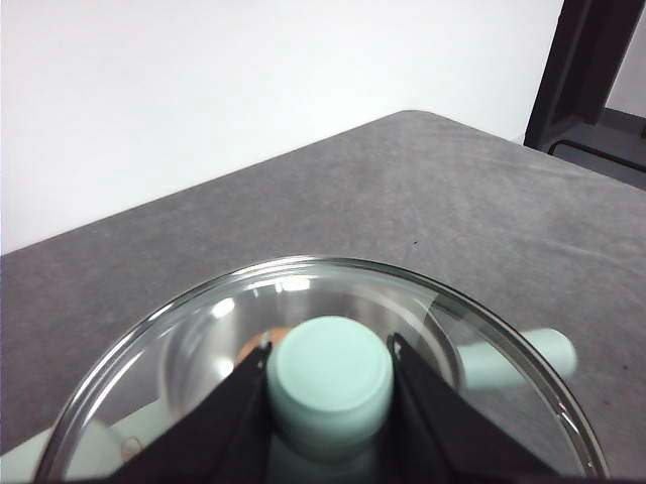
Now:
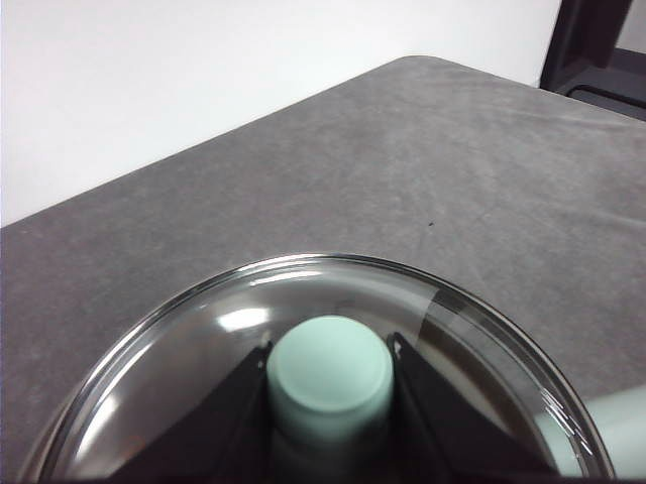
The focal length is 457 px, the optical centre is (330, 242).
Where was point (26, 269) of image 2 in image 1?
[100, 259]
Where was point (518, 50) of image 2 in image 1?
[504, 108]
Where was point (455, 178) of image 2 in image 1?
[437, 209]
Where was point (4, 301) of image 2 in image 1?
[84, 281]
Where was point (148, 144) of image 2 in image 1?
[193, 170]
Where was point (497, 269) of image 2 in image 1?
[464, 278]
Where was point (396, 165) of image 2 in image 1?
[390, 197]
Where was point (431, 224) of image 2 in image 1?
[415, 242]
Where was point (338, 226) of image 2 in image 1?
[342, 240]
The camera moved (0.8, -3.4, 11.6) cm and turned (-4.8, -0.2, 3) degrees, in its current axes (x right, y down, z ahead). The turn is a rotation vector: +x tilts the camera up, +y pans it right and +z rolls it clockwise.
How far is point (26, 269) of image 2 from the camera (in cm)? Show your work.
Same point in image 1: (100, 259)
Lens distortion: small
With the camera's turn undone = (100, 259) rotated by (4.8, 0.2, -3) degrees = (102, 233)
Shift in x = 102 − 26 = 76 px
Pixels from centre = 102 − 330 = -228 px
Depth = (focal length × move right − pixels from centre × move ahead) ÷ shift = (457 × 0.8 − (-228) × 11.6) ÷ 76 = (365.6 − (-2644.8)) ÷ 76 = 3010.4 ÷ 76 = 39.6 cm
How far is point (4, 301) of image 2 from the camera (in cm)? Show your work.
Same point in image 1: (84, 281)
Lens distortion: small
With the camera's turn undone = (84, 281) rotated by (4.8, 0.2, -3) degrees = (89, 255)
Shift in x = 89 − 4 = 85 px
Pixels from centre = 89 − 330 = -241 px
Depth = (focal length × move right − pixels from centre × move ahead) ÷ shift = (457 × 0.8 − (-241) × 11.6) ÷ 85 = (365.6 − (-2795.6)) ÷ 85 = 3161.2 ÷ 85 = 37.2 cm
